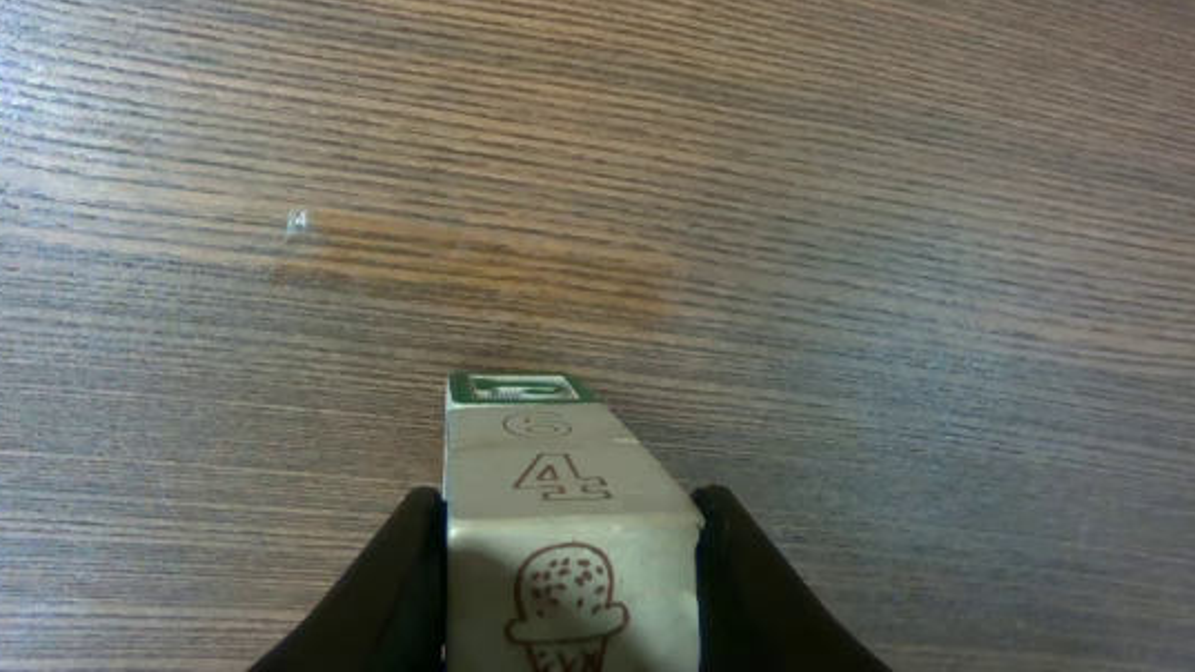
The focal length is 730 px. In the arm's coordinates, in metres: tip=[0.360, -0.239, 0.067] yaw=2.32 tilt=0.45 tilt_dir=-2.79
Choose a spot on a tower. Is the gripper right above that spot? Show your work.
Tower: pixel (555, 561)
Where the gripper would land: (566, 528)
Offset right in the picture ≈ -0.004 m
Offset up in the picture ≈ 0.002 m
Picture right, in the arm's axes = (cos(yaw), sin(yaw)) = (cos(2.32), sin(2.32)) = (-0.681, 0.732)
Picture up, in the arm's axes = (-sin(yaw), cos(yaw)) = (-0.732, -0.681)
Move = offset right × picture right + offset up × picture up = -0.004 × (-0.681, 0.732) + 0.002 × (-0.732, -0.681) = (0.001, -0.004) m
New position = tip + move = (0.360, -0.239) + (0.001, -0.004) = (0.361, -0.243) m
Length of the move = √(0.001² + (-0.004)²) = 0.004 m
Lined up (within 0.02 m)? 0.004 < 0.02, so yes
